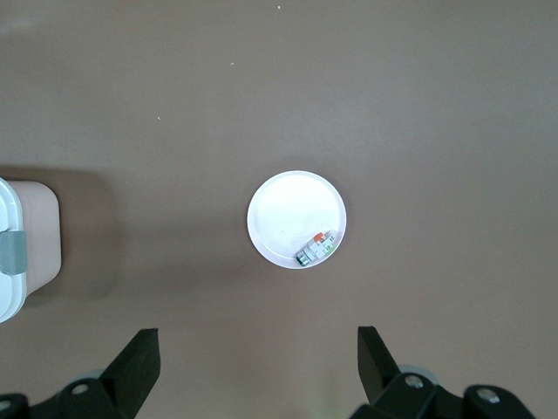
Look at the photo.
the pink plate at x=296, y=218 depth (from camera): 0.64 metres
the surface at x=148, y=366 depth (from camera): 0.14 metres
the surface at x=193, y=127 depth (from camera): 0.62 metres
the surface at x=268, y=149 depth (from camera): 0.63 metres
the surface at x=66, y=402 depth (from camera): 0.10 metres
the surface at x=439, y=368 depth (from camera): 0.68 metres
